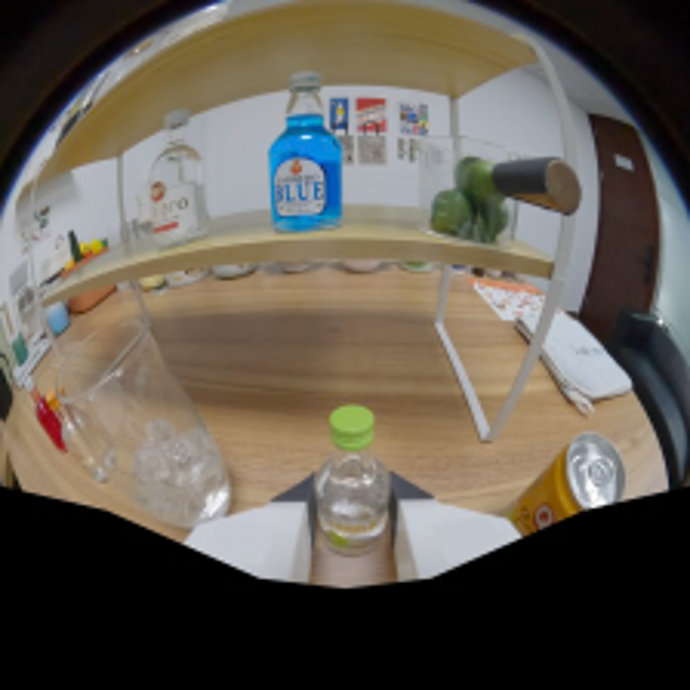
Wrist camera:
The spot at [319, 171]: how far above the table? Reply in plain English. Relative to the table, the height of the spot at [319, 171] is 19.1 cm.
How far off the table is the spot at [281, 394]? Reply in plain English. Relative to the table, the height of the spot at [281, 394] is 0.0 cm.
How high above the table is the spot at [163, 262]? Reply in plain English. The spot at [163, 262] is 15.5 cm above the table.
